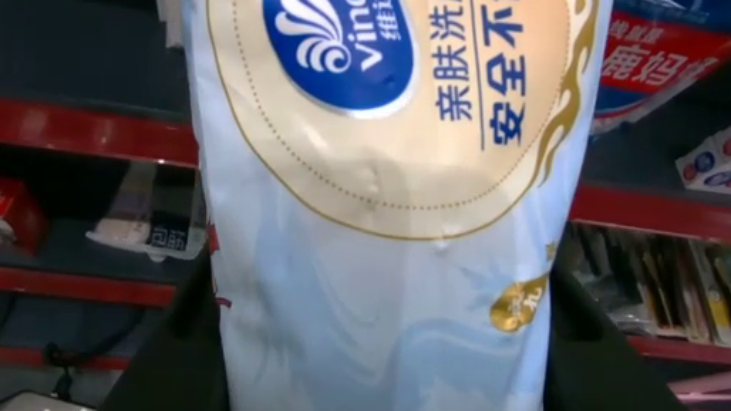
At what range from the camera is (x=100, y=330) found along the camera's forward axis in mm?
997

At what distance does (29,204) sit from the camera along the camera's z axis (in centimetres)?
64.9

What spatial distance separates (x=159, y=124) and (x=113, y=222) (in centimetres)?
42.6

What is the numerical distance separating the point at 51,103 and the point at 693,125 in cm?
64.7

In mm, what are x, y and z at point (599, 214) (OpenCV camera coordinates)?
(233, 9, 485)

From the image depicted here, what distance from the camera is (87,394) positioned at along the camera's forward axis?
95.6 cm

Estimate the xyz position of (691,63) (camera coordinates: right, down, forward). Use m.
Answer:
(0.275, -0.120, 0.417)

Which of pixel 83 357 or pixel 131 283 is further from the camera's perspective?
pixel 83 357

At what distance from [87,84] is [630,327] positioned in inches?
36.16

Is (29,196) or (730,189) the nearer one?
(730,189)

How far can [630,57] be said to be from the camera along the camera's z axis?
1.341 feet

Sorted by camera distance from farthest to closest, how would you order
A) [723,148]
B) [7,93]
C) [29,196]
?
[29,196]
[723,148]
[7,93]

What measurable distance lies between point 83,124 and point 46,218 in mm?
438

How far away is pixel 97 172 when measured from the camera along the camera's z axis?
2.547 ft

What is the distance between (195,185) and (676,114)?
2.180 ft

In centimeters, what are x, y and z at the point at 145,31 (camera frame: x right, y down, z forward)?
(-21.2, -16.7, 43.5)

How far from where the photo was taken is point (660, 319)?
899 mm

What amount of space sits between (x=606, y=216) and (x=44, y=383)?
1.113m

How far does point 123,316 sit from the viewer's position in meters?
1.022

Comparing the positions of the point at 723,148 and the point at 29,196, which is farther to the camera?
the point at 29,196

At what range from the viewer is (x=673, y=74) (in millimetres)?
423

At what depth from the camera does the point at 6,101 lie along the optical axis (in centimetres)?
36.1

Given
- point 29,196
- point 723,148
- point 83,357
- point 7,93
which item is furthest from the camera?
point 83,357
